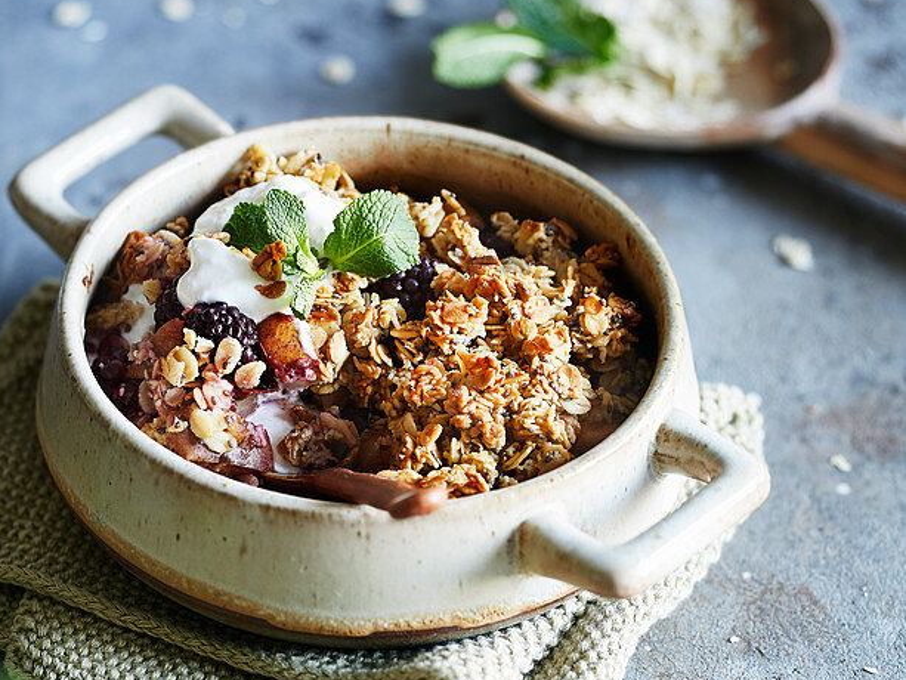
Report the depth value at the dish handle @ (x=665, y=534).
[A] 215 mm
[B] 468 mm
Answer:
B
